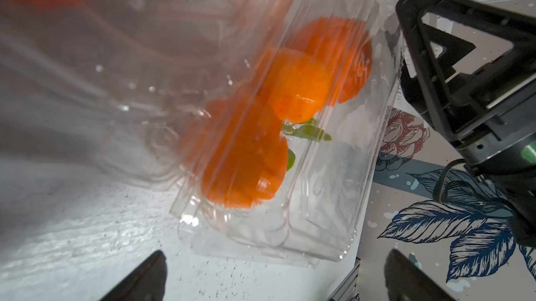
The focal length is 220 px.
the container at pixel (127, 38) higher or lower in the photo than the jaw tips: higher
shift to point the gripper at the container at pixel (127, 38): 7 centimetres left; 8 centimetres up
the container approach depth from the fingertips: 6 centimetres
